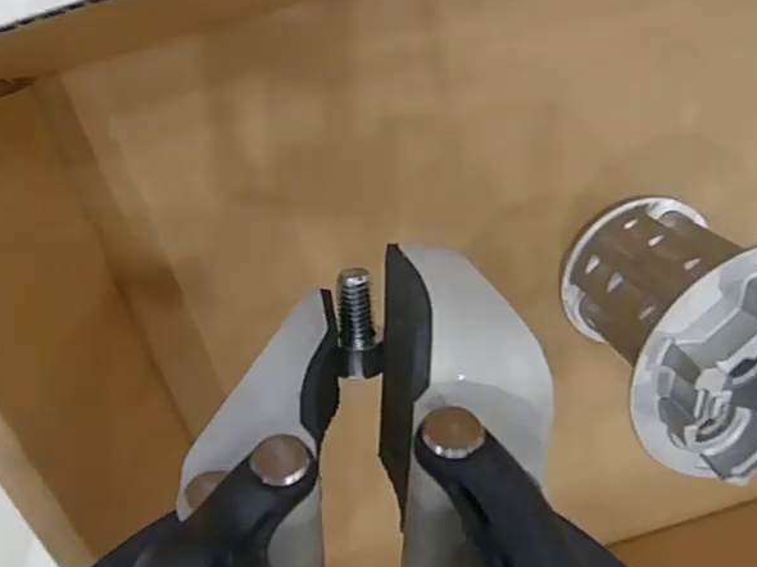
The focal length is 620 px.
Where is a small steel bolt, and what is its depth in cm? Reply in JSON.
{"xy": [359, 326], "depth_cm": 11.7}
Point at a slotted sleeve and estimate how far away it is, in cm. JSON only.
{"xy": [729, 355], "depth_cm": 11.6}
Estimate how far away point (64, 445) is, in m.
0.124
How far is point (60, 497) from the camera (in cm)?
11.9
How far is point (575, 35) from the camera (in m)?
0.152
